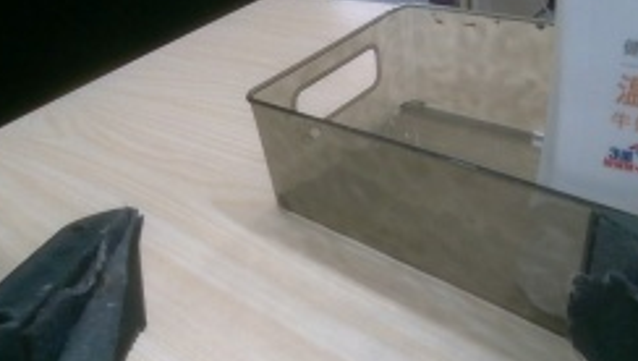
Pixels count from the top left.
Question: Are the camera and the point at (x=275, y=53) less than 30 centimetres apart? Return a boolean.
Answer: False

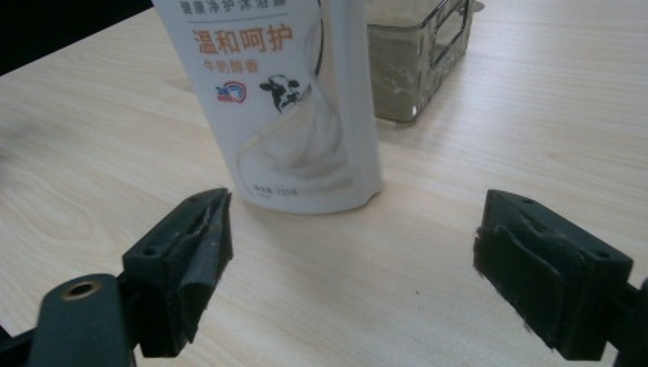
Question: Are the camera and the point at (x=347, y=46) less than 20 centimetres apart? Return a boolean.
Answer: True

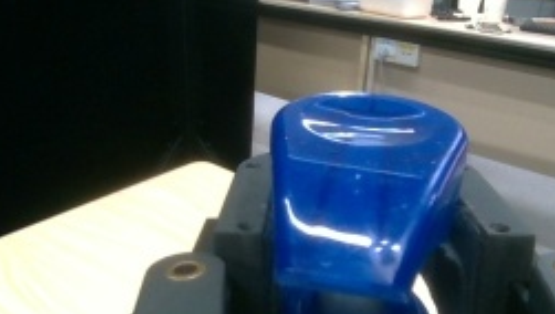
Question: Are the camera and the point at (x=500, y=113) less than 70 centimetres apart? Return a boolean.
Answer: False

